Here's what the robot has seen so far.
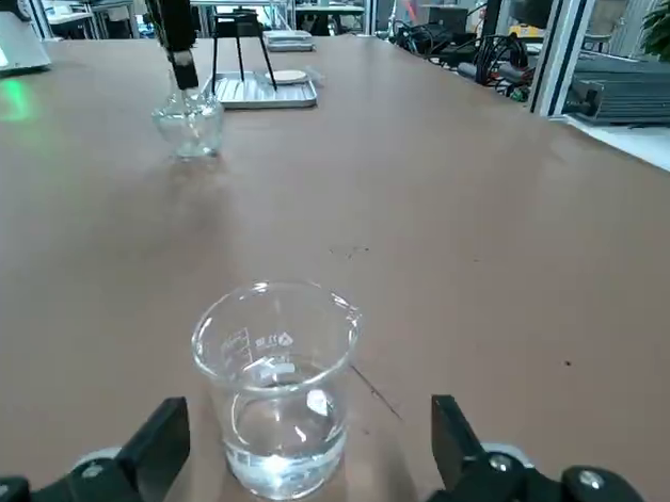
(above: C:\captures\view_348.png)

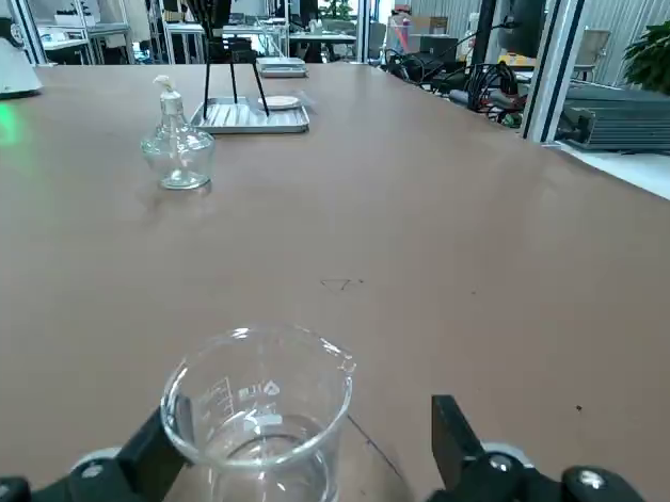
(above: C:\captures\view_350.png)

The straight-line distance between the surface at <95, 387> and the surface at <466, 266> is 26.5 cm.
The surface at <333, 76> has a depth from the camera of 130.8 cm.
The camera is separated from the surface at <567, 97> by 74.6 cm.
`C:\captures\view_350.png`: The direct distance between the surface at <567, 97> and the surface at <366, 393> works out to 75.6 cm.
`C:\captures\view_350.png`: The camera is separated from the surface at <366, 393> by 21.8 cm.
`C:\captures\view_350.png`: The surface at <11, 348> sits 24.1 cm from the camera.
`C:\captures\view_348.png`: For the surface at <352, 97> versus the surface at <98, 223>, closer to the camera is the surface at <98, 223>.
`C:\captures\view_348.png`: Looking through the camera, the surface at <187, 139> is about 45.9 cm away.
